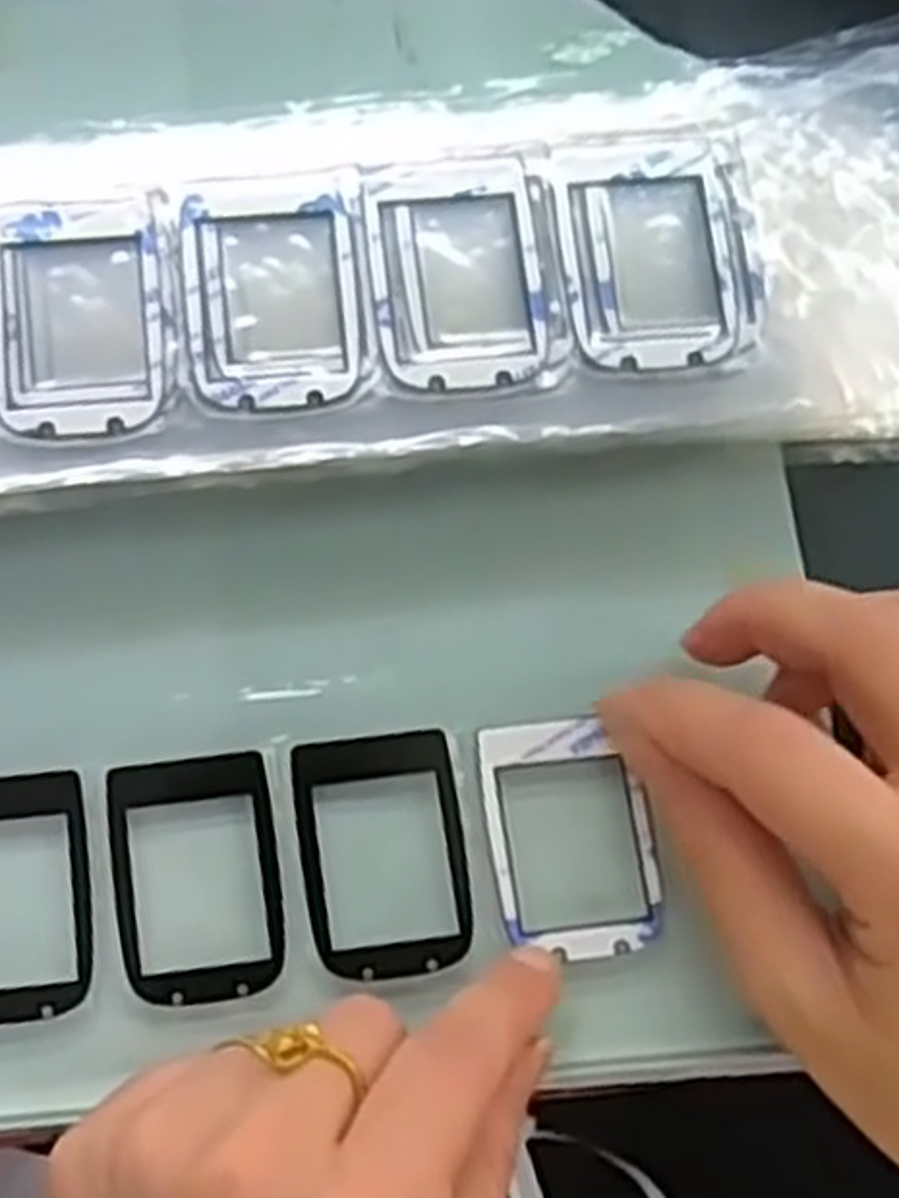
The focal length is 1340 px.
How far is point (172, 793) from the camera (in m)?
0.29
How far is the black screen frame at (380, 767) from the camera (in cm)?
29.5
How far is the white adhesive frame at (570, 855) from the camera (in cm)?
29.5
